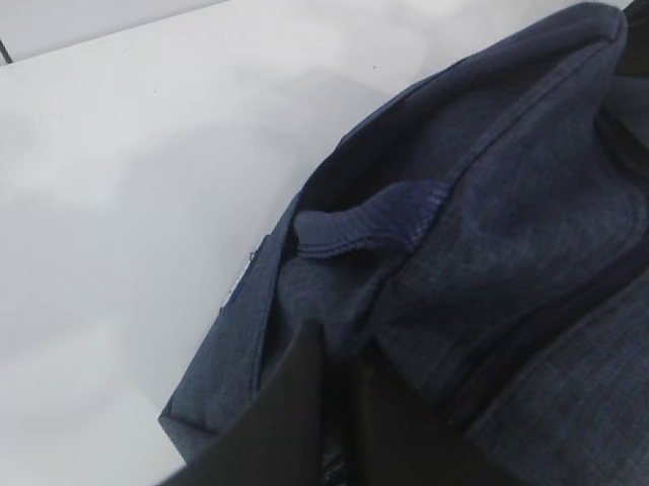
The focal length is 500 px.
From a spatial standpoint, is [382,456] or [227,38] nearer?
[382,456]

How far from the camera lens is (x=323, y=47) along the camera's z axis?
34.5 centimetres

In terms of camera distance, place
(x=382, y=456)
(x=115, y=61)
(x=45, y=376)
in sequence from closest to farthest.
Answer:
1. (x=382, y=456)
2. (x=45, y=376)
3. (x=115, y=61)

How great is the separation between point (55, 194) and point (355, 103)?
184 mm

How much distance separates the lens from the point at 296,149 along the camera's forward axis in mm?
302

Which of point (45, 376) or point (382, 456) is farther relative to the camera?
point (45, 376)

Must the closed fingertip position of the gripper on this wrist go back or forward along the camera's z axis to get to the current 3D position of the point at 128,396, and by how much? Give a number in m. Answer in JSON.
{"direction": "forward", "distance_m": 0.104}

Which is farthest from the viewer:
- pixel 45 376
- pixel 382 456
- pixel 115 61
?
pixel 115 61

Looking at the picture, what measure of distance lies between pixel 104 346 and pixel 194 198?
0.089 meters

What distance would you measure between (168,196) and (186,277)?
49mm

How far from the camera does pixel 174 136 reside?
293 mm

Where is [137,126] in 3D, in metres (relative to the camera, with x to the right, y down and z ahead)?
(-0.111, -0.060, 0.291)

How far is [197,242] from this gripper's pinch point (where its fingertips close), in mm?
162

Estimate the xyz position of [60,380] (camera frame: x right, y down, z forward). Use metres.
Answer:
(-0.118, 0.067, 0.223)

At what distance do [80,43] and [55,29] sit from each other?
0.59 inches

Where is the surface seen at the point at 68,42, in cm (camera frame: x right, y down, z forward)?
(-16.0, -11.6, 31.1)

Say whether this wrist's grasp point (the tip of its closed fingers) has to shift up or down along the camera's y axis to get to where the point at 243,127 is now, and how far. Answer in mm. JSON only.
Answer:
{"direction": "up", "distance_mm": 95}

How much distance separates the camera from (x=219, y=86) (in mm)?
315

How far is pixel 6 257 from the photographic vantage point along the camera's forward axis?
243 mm

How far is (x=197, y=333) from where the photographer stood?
9.51 inches

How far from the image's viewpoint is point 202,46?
0.328 metres

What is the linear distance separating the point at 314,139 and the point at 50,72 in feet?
0.530

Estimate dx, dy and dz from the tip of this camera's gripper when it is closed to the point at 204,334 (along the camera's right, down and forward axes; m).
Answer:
(-0.062, 0.019, 0.122)

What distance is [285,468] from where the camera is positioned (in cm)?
6.4

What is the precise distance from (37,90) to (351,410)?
291mm

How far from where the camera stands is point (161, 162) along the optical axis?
283mm
